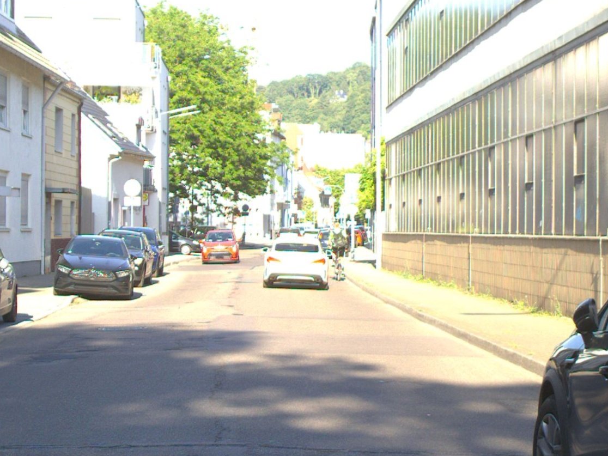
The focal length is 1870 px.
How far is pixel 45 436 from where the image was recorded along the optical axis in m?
13.9

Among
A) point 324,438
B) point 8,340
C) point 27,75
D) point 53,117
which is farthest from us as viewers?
point 53,117

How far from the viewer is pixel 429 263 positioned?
5663 centimetres

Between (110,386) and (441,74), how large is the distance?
36435 millimetres

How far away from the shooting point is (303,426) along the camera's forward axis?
1465 centimetres

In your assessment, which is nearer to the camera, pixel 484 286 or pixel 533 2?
pixel 533 2

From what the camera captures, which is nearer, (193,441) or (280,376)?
(193,441)

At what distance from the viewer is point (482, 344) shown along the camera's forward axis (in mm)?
26379

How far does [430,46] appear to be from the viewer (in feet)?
191

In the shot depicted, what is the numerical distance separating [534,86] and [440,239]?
1665 centimetres

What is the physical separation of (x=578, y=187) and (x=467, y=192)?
15904 millimetres

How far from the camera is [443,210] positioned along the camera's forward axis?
176 ft

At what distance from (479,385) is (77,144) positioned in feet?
143

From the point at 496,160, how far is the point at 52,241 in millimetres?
18241

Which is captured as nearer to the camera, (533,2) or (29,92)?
(533,2)

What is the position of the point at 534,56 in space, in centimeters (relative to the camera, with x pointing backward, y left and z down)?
(-3693, -452, -334)

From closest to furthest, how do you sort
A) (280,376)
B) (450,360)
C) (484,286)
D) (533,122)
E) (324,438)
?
1. (324,438)
2. (280,376)
3. (450,360)
4. (533,122)
5. (484,286)

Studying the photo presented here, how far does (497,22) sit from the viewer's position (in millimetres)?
42729

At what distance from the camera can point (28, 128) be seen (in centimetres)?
5162

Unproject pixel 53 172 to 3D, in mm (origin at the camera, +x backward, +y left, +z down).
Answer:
(-56189, 7581, -1667)

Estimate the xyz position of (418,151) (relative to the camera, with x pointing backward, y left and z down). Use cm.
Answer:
(-6042, -370, -246)

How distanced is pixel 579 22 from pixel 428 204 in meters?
26.1

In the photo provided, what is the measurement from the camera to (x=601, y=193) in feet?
98.0
